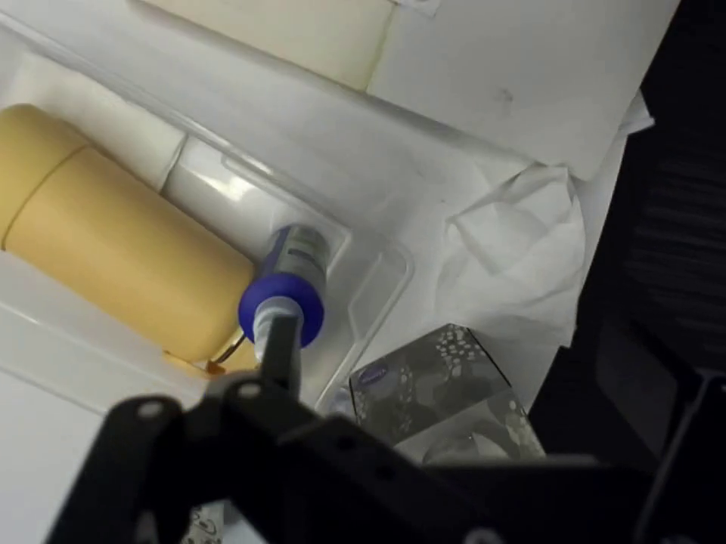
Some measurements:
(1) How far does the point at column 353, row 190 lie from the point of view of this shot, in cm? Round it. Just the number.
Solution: 45
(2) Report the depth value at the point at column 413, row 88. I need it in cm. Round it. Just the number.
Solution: 39
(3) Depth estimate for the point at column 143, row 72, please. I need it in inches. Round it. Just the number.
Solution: 16
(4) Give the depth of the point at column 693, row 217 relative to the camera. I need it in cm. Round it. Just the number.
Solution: 135
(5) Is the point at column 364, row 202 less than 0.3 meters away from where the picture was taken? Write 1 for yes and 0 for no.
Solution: 0
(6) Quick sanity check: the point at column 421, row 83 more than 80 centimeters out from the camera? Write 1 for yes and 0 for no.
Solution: 0
